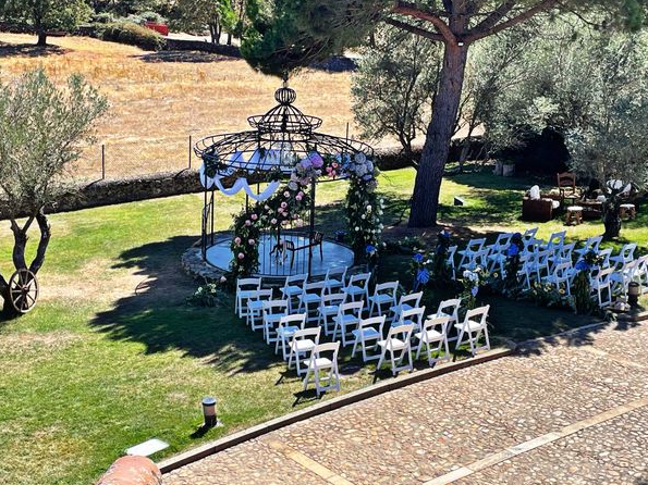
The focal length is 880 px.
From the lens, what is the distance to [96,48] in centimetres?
5328

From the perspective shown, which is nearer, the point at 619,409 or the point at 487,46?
the point at 619,409

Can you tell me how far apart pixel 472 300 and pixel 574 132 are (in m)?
9.01

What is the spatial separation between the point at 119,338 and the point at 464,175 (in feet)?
62.8

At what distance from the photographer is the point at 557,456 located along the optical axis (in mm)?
11131

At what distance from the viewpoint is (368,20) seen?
62.5 ft

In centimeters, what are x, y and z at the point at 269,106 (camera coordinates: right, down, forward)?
(-267, -670, 4314)

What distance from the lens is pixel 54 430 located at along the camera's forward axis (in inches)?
457

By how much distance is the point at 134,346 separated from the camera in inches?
582

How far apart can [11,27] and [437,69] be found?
1536 inches

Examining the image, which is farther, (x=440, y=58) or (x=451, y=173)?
(x=451, y=173)

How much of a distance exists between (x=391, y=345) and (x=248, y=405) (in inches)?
95.6

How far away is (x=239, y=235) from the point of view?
17.9 m

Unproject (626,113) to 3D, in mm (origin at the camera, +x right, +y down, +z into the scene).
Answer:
(7227, -3081, 20931)

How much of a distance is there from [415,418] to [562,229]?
12.8 m

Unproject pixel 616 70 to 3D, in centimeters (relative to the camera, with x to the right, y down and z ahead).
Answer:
(814, -479, 2435)

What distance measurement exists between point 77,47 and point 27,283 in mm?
39109

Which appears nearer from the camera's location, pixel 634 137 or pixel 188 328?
pixel 188 328

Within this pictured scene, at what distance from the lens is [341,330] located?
1493cm

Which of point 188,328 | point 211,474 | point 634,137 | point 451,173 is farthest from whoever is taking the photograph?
point 451,173

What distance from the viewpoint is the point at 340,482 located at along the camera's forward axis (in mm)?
10352

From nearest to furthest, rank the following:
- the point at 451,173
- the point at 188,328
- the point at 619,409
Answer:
1. the point at 619,409
2. the point at 188,328
3. the point at 451,173

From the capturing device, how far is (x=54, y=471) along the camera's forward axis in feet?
34.7
